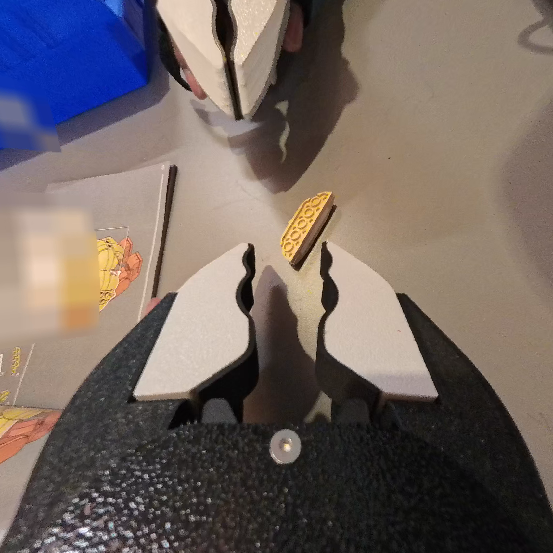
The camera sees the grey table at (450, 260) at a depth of 13.5 cm.
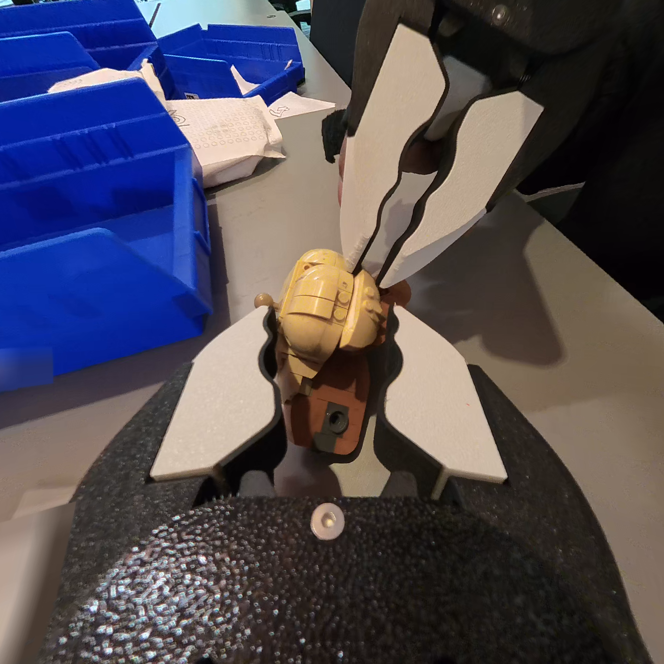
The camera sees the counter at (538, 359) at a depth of 18.0 cm.
